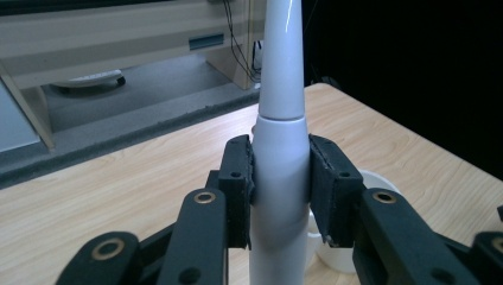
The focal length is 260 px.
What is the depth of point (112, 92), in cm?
165.2
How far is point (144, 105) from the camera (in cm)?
155.1
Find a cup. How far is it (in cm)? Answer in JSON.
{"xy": [336, 258], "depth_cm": 27.9}
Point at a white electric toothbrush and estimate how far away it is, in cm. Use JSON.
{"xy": [280, 144], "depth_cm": 9.0}
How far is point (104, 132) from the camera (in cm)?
134.2
